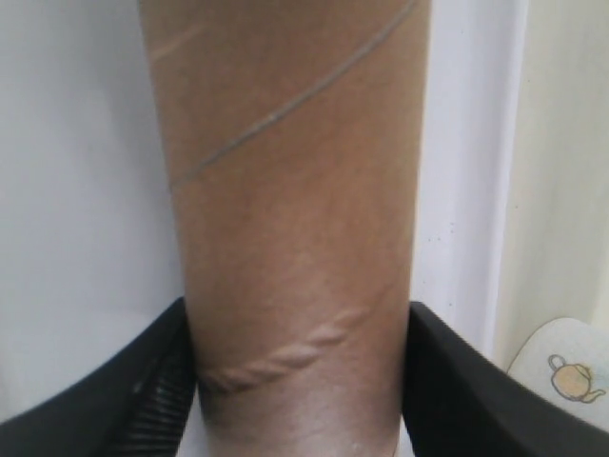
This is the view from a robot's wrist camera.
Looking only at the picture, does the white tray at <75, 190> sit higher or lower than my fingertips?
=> higher
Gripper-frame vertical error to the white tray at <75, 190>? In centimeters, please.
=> up: 3.6 centimeters
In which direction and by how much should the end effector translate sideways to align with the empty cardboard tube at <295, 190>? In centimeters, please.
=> left: 0.1 centimeters
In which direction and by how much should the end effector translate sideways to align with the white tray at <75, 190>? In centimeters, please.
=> left: 5.4 centimeters
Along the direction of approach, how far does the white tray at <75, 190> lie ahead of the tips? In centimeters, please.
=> 0.7 centimeters
